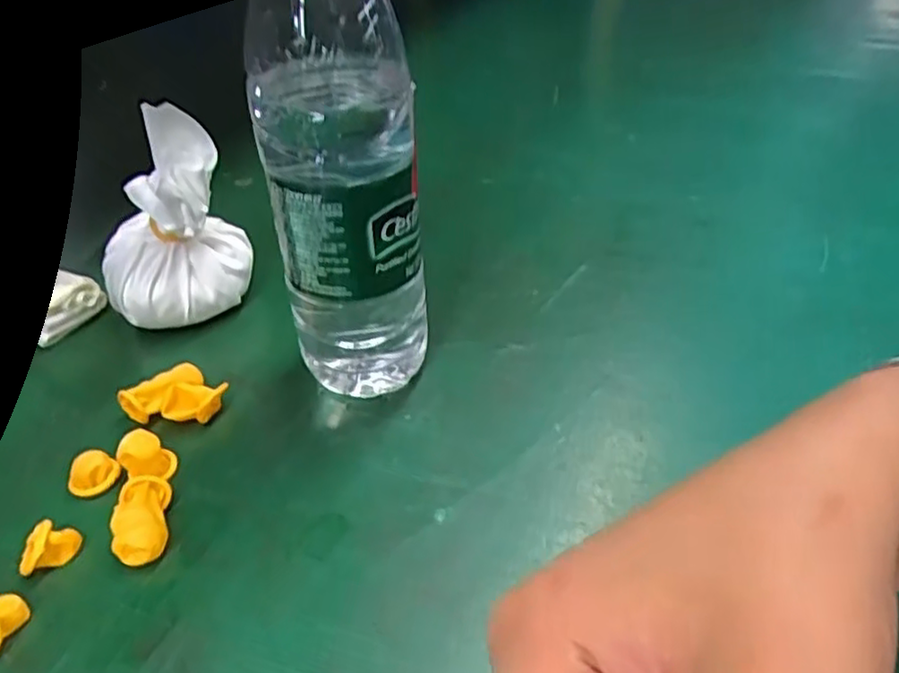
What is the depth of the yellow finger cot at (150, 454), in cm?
30.8
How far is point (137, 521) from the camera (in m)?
0.277
